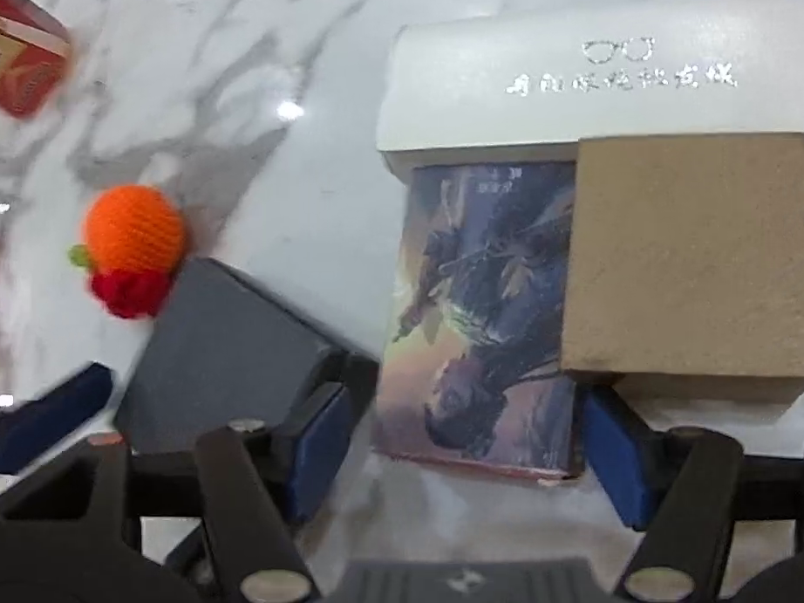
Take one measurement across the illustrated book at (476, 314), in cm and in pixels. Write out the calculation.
True size ≈ 8.3 cm
Endpoints: (476, 166), (476, 471)
Size in the image = 471 − 166 = 305 px
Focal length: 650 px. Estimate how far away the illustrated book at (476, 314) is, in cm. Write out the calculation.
Distance = focal length × true size / size in the image = 650 × 8.3 / 305 = 17.7 cm
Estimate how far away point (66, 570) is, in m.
0.052
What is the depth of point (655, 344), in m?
0.137
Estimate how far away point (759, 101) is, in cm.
15.6
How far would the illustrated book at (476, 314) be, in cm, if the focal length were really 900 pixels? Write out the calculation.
Distance = focal length × true size / size in the image = 900 × 8.3 / 305 = 24.5 cm
